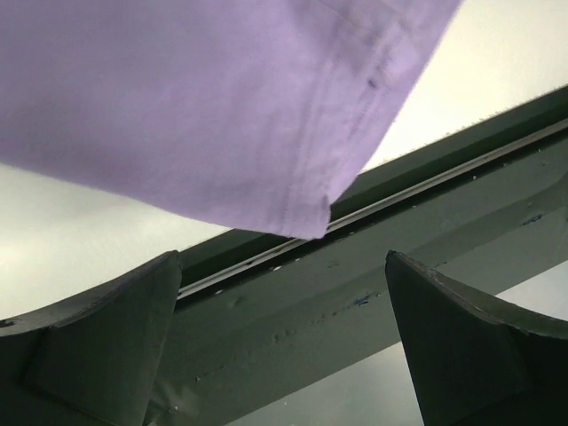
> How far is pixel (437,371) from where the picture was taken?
About 0.10 meters.
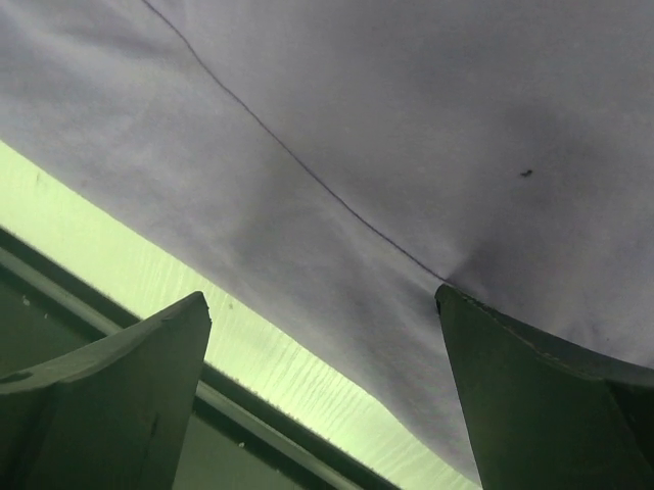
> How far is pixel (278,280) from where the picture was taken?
About 0.16 meters.
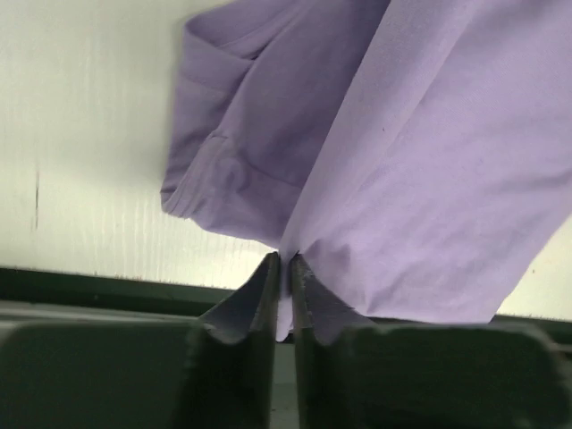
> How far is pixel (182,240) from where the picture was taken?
About 0.21 meters.
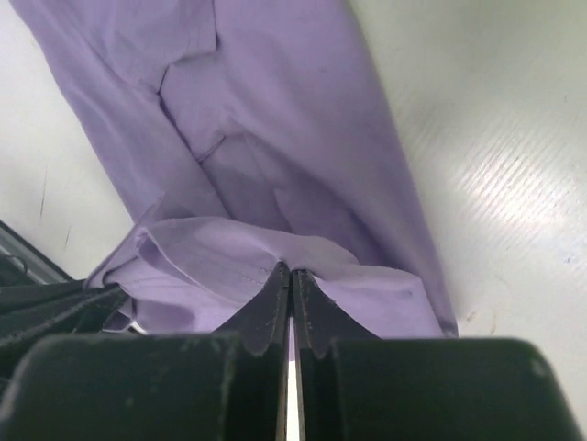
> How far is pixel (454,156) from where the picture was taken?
About 0.22 meters.
